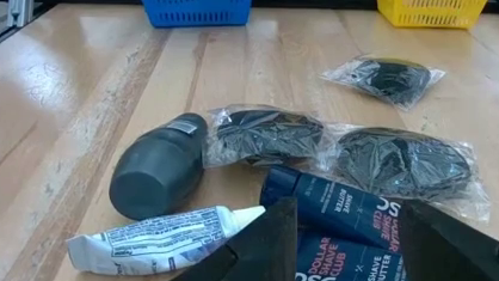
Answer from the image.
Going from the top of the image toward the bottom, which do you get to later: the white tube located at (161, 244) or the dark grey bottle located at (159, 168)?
the white tube
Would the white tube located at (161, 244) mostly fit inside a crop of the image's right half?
no
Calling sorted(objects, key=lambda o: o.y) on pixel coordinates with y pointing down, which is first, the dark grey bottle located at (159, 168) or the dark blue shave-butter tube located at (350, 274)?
the dark grey bottle
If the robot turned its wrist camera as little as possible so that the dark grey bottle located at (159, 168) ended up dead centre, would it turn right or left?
left
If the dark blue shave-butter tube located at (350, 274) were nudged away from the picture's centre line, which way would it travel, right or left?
right
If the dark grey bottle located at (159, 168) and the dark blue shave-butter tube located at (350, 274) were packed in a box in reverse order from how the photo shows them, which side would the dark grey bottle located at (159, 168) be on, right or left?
right
